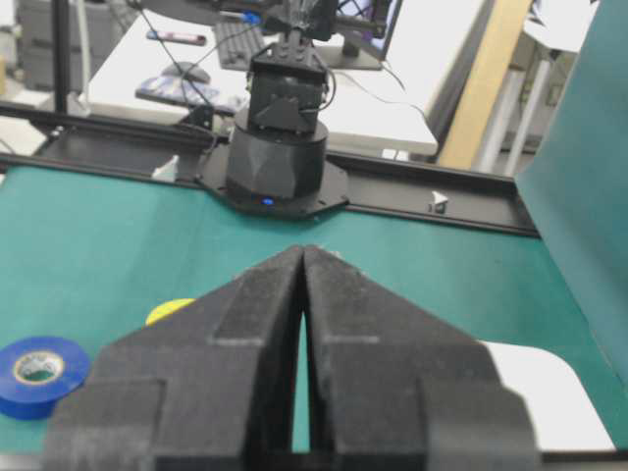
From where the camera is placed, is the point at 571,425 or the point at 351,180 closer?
the point at 571,425

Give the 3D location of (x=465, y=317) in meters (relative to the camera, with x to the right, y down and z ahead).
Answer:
(0.162, 0.077, 0.671)

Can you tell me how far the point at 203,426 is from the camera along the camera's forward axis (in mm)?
72

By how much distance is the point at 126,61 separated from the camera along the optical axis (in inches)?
52.75

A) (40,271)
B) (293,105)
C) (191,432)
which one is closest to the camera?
(191,432)

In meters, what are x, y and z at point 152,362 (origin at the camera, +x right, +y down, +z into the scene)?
(-0.021, 0.015, 0.083)

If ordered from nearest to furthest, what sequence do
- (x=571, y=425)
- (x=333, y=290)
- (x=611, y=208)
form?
1. (x=333, y=290)
2. (x=571, y=425)
3. (x=611, y=208)

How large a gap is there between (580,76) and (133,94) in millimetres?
781

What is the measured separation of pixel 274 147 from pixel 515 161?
2.404 m

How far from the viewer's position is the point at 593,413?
1.679 feet

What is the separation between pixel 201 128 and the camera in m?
0.971

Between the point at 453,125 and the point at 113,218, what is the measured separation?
2.318m

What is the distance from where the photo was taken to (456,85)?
269.7 centimetres

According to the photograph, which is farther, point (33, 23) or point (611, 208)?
point (33, 23)

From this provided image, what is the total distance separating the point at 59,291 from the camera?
59.0 centimetres

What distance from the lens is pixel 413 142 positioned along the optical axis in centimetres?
138.8

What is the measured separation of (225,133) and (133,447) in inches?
36.52

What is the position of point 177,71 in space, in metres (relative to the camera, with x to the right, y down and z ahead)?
(-0.276, -0.354, 1.297)

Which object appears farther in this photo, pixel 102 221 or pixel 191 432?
pixel 102 221

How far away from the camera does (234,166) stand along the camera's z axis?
31.66 inches

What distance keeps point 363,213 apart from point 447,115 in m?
2.075

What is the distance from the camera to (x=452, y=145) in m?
2.875
